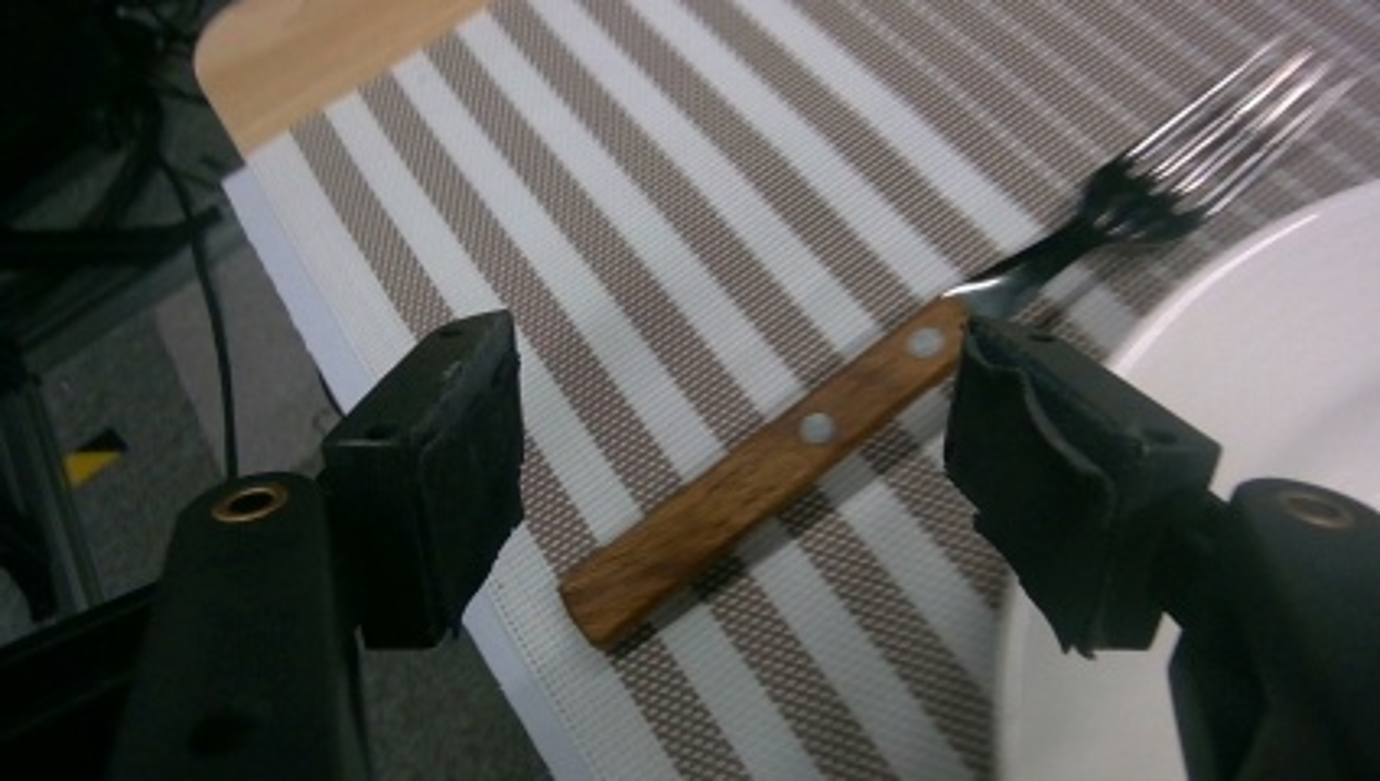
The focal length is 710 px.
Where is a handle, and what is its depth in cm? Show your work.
Pixel: (691, 528)
Edge pixels: (578, 619), (964, 310)
Size in pixels = √((964 − 578)² + (619 − 310)²) = 494 px
True size ≈ 10.8 cm
Distance = focal length × true size / size in pixels = 710 × 10.8 / 494 = 15.5 cm
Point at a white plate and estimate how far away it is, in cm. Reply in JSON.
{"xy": [1251, 353], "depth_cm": 12.0}
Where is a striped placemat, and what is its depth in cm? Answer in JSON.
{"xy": [701, 177], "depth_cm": 18.5}
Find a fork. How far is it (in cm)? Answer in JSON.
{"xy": [1179, 174], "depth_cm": 16.8}
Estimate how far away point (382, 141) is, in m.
0.203
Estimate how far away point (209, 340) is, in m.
1.067
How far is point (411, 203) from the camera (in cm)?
19.2
